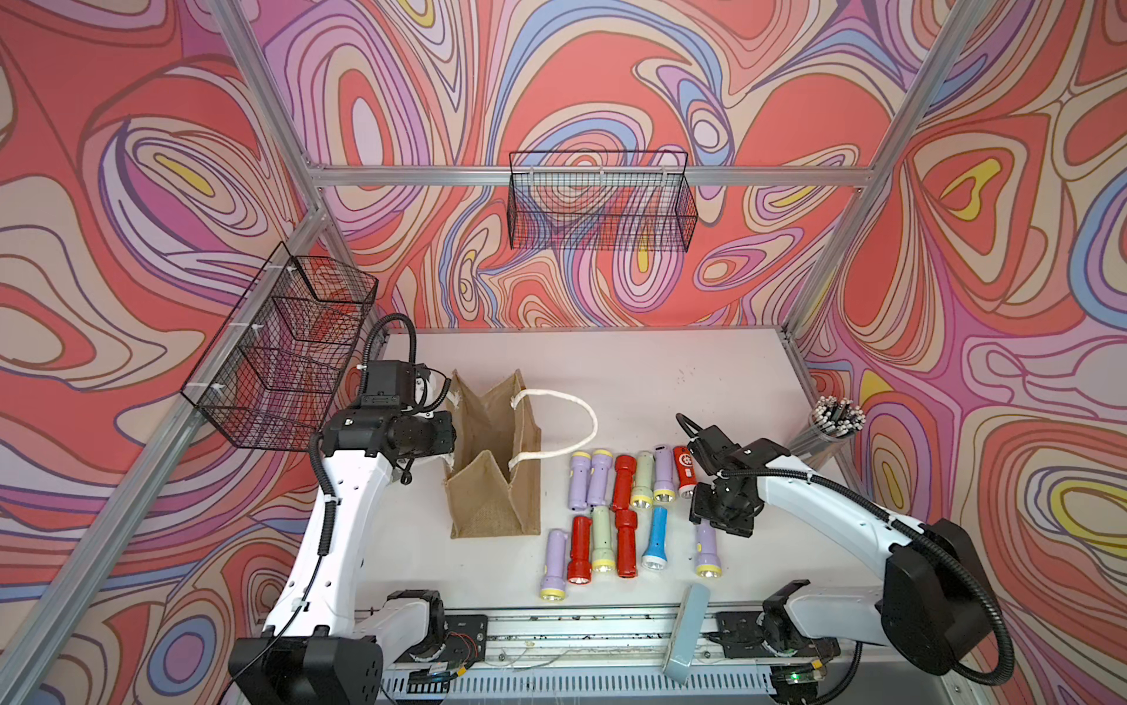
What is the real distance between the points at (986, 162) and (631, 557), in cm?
88.1
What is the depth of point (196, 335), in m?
0.658
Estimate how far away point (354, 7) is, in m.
0.715
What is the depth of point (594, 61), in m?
0.778
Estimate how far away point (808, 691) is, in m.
0.716
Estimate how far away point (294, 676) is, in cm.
40.7
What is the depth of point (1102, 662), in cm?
54.5
